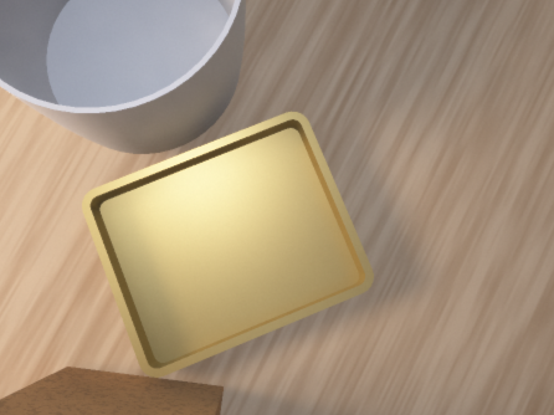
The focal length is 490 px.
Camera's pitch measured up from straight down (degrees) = 8
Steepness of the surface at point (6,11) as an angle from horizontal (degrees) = 87
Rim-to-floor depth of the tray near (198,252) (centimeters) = 1.8
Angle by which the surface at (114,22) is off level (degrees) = 0
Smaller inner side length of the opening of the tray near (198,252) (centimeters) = 10.5
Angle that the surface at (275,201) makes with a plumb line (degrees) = 90
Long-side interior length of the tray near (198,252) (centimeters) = 13.3
